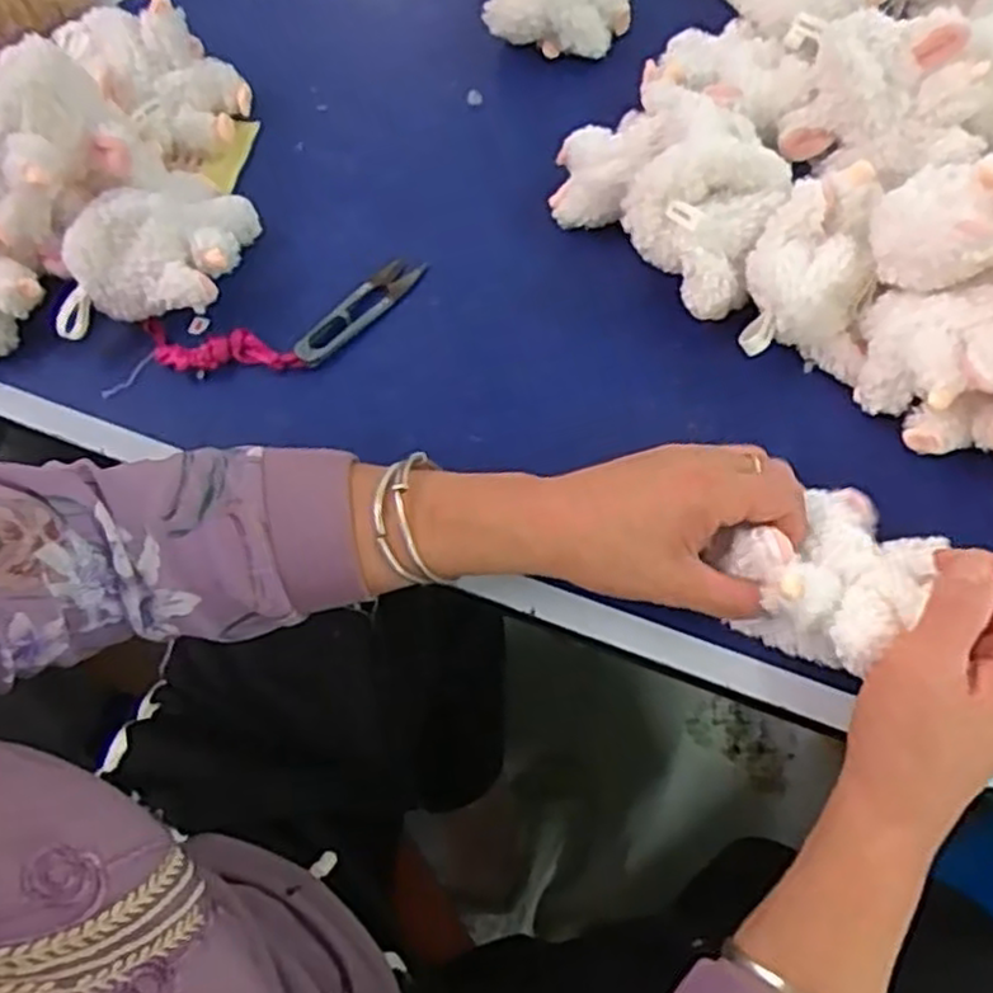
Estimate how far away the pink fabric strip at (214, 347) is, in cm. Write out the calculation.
Opposite edges: (152, 344), (301, 360)
True size ~ 9.1 cm
Size in pixels = sqrt((301 - 152)**2 + (360 - 344)**2) = 150 px
Focal length ~ 860 px
Depth = focal length * true size / size in pixels = 860 * 9.1 / 150 = 52.2 cm
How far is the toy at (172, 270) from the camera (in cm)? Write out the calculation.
Opposite edges: (64, 234), (261, 234)
True size ~ 11.7 cm
Size in pixels = 261 - 64 = 197 px
Depth = focal length * true size / size in pixels = 860 * 11.7 / 197 = 51.1 cm
